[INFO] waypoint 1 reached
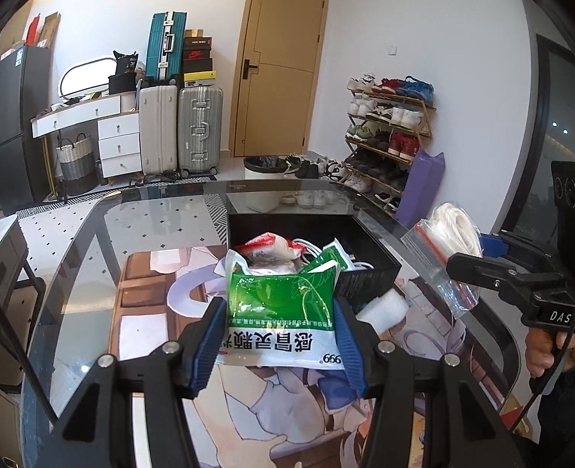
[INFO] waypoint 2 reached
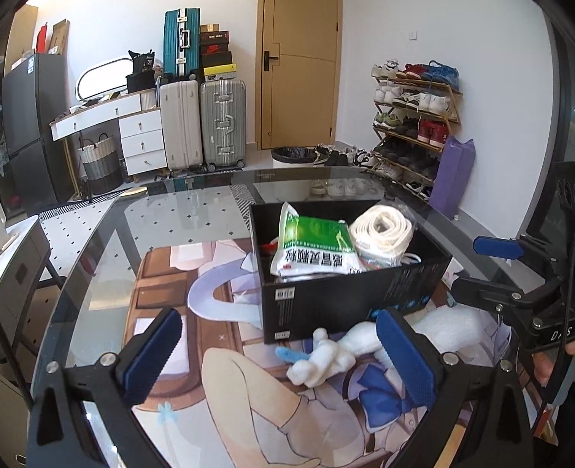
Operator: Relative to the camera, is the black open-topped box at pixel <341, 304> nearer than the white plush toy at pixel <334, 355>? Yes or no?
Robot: No.
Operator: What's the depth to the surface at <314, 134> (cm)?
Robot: 247
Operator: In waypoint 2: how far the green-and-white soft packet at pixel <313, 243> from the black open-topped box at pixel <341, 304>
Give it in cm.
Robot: 5
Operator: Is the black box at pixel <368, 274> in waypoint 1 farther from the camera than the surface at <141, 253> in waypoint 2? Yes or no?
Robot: No.
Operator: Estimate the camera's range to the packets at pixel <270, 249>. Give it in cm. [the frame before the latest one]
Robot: 26
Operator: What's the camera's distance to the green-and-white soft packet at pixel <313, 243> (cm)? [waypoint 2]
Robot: 19
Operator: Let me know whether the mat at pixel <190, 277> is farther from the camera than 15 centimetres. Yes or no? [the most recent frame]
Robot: Yes.
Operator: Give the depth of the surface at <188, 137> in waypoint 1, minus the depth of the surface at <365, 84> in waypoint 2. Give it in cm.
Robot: -29
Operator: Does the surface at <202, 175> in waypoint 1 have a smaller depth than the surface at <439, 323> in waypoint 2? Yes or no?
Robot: No.
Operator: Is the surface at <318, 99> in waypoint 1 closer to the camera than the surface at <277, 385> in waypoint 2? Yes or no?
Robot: No.
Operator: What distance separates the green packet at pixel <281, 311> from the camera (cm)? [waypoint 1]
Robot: 11
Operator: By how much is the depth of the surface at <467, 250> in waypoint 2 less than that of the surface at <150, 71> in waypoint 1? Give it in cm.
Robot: 86
